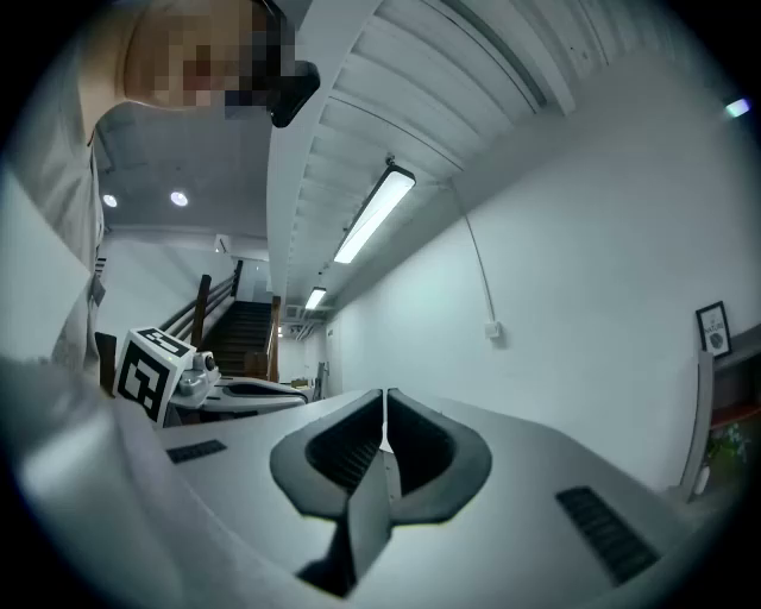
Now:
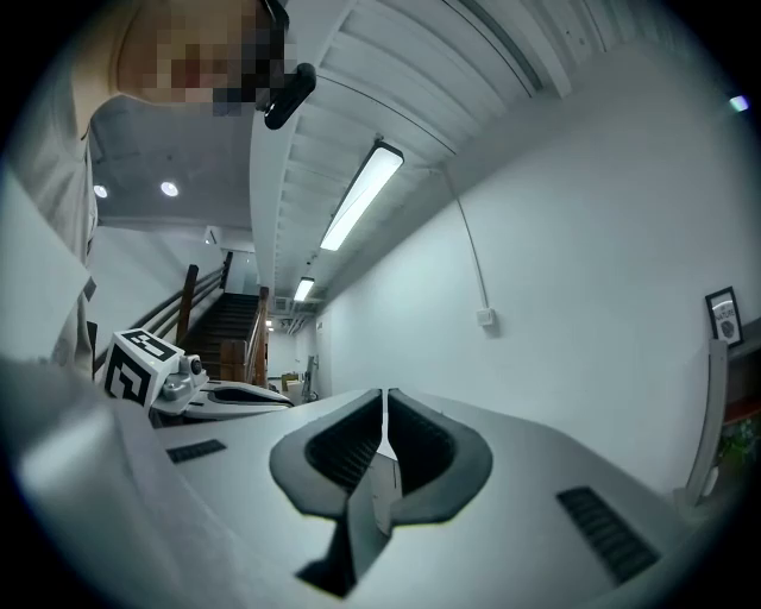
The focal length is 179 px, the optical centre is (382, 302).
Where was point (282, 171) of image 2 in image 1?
[297, 189]
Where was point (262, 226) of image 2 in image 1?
[277, 240]
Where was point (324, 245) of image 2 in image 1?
[337, 259]
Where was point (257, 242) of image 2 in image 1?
[272, 254]
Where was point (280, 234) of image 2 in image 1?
[293, 247]
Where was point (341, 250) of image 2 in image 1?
[354, 262]
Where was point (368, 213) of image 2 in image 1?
[378, 227]
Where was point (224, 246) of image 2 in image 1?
[233, 255]
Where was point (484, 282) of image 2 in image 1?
[491, 296]
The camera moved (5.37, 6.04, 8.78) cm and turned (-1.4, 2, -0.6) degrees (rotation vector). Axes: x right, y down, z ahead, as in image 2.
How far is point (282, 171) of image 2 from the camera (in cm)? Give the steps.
Match in image 1: (297, 189)
Lens distortion: too large to triangulate
Depth: about 100.6 cm
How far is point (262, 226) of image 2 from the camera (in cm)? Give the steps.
Match in image 1: (277, 240)
Lens distortion: too large to triangulate
Depth: about 149.2 cm
